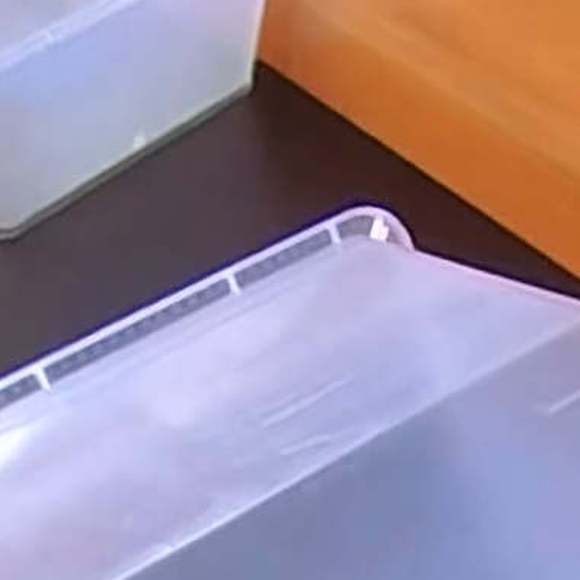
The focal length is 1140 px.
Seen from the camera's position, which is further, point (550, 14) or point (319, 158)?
point (319, 158)

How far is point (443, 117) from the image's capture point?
0.723 m

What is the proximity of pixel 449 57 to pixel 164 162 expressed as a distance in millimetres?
271

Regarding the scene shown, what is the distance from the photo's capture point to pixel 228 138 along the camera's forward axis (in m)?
0.866

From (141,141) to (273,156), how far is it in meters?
0.121

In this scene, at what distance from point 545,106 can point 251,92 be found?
262 mm

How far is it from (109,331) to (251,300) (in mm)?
51

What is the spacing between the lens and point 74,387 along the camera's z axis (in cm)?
37.6

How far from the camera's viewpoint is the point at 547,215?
699mm

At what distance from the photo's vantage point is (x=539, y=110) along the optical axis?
0.657 meters

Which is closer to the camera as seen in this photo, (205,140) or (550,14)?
(550,14)

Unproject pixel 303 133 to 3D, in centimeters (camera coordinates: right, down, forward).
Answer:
(1.0, -11.4, 83.2)

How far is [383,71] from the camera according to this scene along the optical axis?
2.439 ft

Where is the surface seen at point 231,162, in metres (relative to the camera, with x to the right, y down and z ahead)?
(-0.044, -0.097, 0.868)

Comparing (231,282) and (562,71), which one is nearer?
(231,282)

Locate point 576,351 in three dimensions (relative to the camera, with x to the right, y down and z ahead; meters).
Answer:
(0.074, 0.016, 0.304)

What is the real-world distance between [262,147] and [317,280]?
463 mm

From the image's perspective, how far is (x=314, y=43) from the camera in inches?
30.56

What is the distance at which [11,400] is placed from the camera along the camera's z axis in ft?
1.222

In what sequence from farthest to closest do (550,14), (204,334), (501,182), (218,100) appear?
1. (218,100)
2. (501,182)
3. (550,14)
4. (204,334)

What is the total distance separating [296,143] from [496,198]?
17.6 centimetres

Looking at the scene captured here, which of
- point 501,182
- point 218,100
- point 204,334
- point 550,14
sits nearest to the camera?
point 204,334

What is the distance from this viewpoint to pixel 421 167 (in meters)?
0.765
